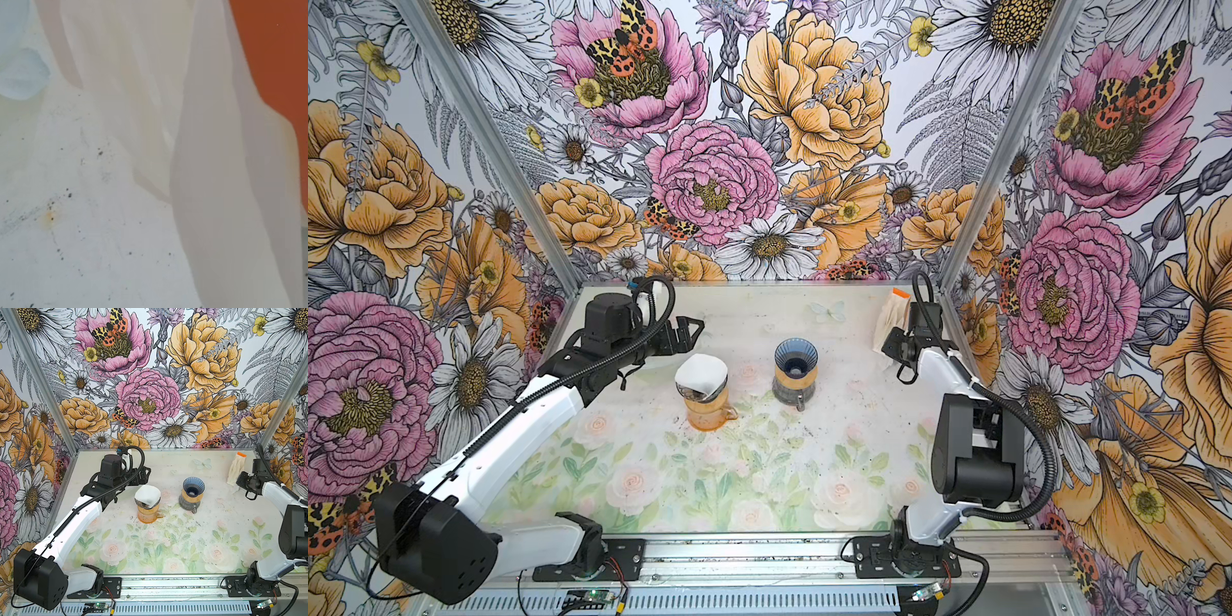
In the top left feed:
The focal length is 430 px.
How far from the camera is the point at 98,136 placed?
24.9cm

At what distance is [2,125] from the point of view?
0.285 m

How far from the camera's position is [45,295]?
0.816 feet

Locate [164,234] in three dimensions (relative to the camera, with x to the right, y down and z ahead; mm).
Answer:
(7, 38, 219)

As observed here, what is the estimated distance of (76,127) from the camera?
257 mm

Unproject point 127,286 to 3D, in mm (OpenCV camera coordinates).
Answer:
(-11, 62, 225)

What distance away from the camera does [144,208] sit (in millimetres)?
227

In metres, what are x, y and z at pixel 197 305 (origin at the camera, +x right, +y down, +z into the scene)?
(0.022, 0.067, 0.204)

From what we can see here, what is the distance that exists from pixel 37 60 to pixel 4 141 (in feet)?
0.160

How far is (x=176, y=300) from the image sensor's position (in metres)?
0.210

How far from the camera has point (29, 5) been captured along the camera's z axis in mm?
291

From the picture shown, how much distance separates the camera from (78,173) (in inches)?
9.89

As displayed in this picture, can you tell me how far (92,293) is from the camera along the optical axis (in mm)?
235
